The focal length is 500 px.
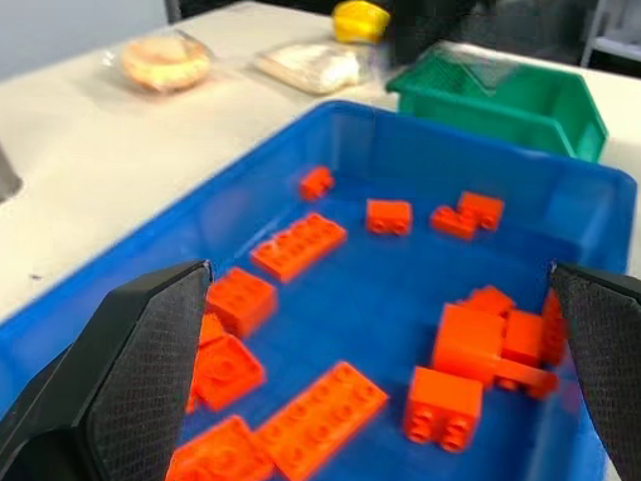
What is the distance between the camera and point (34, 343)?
214mm

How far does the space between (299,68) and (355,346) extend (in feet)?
1.30

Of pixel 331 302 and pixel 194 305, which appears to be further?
pixel 331 302

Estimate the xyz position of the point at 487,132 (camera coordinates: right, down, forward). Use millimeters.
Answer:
(125, -80, 364)

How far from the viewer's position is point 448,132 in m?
0.35

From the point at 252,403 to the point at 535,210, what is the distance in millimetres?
236

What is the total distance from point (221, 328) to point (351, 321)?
73 millimetres

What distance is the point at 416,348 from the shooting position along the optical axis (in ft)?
0.88

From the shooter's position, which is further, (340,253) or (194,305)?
(340,253)

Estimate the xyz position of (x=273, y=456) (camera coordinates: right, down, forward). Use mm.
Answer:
(-20, 93, 211)

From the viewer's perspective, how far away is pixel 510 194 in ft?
1.15

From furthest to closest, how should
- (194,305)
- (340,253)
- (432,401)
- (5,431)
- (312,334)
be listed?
(340,253) > (312,334) > (432,401) > (194,305) > (5,431)

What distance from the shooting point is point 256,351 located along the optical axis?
263mm

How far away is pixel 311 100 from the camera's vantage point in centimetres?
54.9

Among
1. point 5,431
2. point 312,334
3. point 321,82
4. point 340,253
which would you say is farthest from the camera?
point 321,82

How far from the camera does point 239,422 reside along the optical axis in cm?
21.8

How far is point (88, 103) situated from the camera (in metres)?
0.53

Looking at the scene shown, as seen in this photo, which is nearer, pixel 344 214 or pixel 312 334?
pixel 312 334

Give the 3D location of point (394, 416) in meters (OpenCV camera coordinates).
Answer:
(0.036, 0.085, 0.235)

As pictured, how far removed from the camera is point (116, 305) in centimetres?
7.4

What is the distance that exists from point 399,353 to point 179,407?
19.5cm

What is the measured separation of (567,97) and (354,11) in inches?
13.88

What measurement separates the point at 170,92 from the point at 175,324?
0.53m
